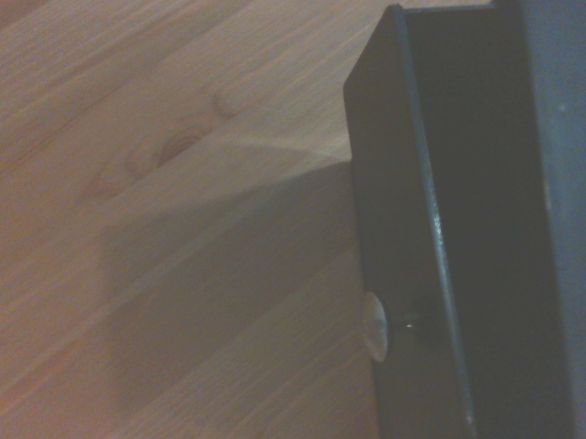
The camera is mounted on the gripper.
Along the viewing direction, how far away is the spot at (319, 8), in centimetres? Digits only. 32.2
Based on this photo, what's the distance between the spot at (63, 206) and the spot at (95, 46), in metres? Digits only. 0.086
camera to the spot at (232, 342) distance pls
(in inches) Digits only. 11.1
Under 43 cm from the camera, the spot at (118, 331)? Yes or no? Yes.
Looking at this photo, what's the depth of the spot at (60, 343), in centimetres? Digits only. 27.1
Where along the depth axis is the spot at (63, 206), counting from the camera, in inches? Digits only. 11.1
